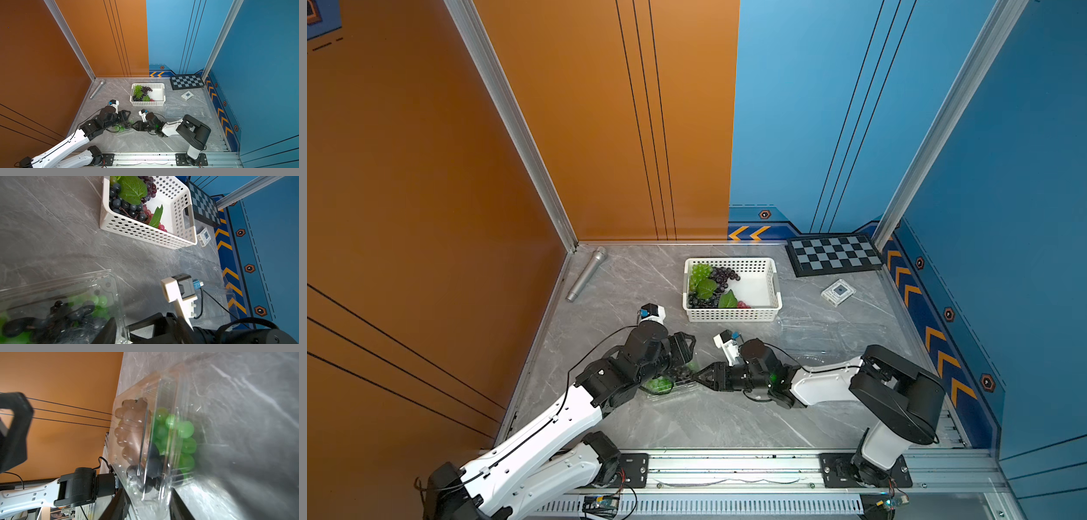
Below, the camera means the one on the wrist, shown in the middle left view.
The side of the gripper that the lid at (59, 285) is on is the left.
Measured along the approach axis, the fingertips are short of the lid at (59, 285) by 3.8 in.
